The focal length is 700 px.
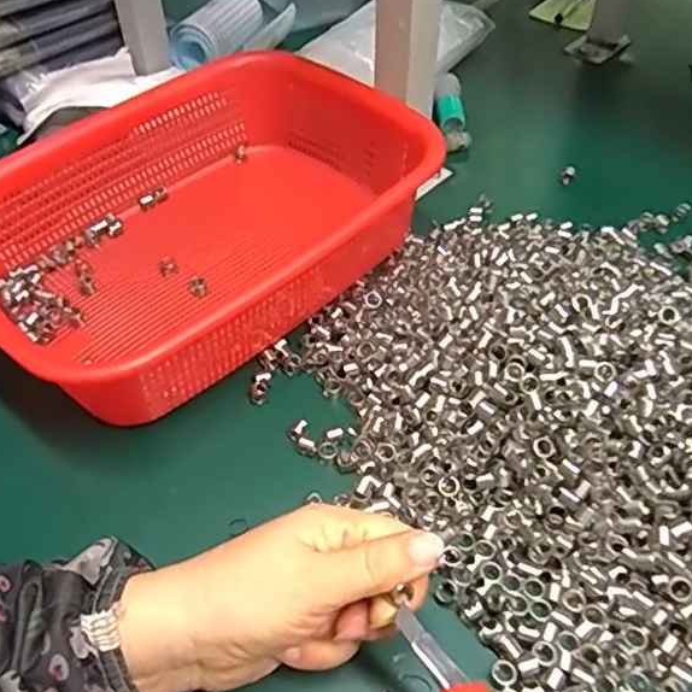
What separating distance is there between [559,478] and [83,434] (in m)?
0.26

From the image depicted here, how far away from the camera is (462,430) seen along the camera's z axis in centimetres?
35.9

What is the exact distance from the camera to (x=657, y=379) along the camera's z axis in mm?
350

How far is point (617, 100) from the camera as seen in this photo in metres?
0.68

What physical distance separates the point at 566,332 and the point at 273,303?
16.0 cm

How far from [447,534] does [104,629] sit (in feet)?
0.53

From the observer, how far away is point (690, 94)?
2.185 ft

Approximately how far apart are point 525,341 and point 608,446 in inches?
2.68

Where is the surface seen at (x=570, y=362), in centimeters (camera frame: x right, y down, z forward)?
(11.5, 0.9, 36.0)

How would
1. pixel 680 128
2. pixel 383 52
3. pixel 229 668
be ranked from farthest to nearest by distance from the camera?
1. pixel 680 128
2. pixel 383 52
3. pixel 229 668

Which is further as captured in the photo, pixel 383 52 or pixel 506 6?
pixel 506 6

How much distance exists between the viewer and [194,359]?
0.37 metres

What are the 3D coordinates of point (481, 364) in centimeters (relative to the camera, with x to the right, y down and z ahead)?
(7.1, 1.0, 37.0)

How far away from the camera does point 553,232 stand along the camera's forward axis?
0.49m

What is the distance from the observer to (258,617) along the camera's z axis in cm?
24.3

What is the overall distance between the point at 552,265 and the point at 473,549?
7.61 inches

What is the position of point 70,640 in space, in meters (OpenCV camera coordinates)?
(-0.094, 0.101, 0.233)

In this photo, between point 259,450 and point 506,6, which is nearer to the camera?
point 259,450

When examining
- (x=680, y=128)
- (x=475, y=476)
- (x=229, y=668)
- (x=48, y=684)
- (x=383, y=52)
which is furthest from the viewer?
(x=680, y=128)

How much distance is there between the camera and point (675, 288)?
45.1 centimetres

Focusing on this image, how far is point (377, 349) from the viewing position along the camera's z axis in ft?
1.31

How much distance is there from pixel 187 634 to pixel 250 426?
15.6 centimetres

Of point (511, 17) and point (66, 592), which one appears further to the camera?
point (511, 17)
